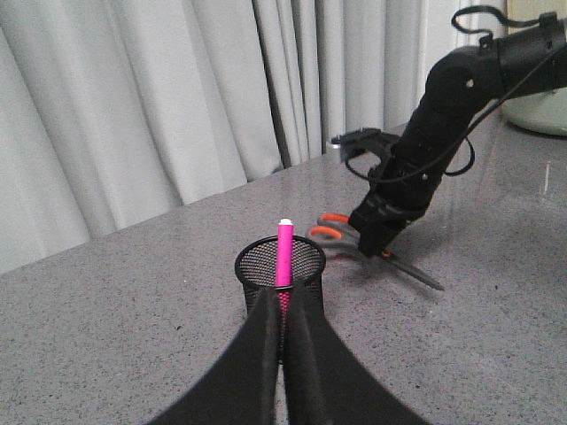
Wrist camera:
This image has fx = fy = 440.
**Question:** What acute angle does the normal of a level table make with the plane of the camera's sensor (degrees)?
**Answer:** Roughly 30 deg

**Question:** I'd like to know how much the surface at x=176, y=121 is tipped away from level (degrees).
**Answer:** Roughly 89 deg

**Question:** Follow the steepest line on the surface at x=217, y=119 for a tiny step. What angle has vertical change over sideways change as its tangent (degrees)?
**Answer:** Roughly 89 deg

